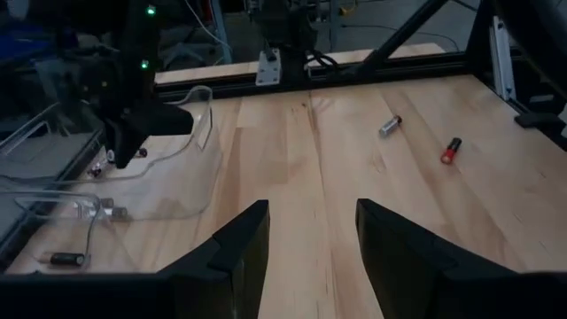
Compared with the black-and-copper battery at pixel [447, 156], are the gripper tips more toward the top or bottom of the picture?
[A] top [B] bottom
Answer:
B
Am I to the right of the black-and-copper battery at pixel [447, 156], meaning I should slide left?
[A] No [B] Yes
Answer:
A
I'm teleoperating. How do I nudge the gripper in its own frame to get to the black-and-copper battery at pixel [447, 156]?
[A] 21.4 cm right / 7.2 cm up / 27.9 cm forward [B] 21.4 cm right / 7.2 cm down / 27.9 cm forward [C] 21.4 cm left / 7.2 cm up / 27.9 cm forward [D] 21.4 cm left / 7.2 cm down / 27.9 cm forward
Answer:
B
